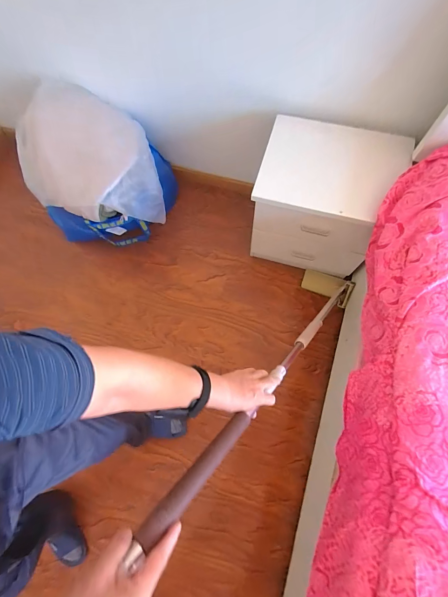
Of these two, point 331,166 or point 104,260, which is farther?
point 104,260

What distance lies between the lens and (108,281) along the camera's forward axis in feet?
4.409

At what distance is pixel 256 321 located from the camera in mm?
1252

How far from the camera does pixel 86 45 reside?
93.9 cm

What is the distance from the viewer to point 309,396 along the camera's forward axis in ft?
3.734

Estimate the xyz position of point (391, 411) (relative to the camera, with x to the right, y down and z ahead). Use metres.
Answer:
(0.377, 0.255, 0.637)

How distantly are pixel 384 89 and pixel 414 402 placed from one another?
102.1 cm

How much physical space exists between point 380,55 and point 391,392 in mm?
981

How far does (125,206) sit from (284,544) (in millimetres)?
1370

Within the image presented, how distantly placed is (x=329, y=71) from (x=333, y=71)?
0.59 inches

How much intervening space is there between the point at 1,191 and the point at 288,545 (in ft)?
6.902

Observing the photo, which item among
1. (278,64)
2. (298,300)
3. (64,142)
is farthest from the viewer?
(298,300)

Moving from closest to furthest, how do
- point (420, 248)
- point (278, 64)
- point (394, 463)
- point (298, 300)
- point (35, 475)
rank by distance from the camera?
point (35, 475) → point (394, 463) → point (420, 248) → point (278, 64) → point (298, 300)

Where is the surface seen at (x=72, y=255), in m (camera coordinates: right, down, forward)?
(-0.749, -0.213, 1.370)

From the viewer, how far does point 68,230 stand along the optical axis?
1285 mm

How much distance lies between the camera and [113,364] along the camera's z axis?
0.322 meters

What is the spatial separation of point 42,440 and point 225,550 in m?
0.900

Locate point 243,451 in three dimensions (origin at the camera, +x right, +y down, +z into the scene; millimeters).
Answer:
(74, 591, 1085)

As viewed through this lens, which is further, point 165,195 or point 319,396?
point 165,195

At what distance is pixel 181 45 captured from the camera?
0.717 metres

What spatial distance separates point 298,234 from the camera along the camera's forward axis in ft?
3.393

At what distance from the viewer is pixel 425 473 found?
1.829 feet

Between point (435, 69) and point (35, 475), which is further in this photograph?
point (435, 69)
